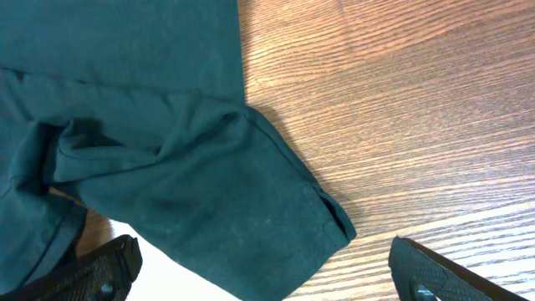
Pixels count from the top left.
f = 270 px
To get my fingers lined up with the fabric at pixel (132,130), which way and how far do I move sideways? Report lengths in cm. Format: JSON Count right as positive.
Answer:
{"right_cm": -11.6}
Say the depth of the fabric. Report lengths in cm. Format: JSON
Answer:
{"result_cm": 23.5}
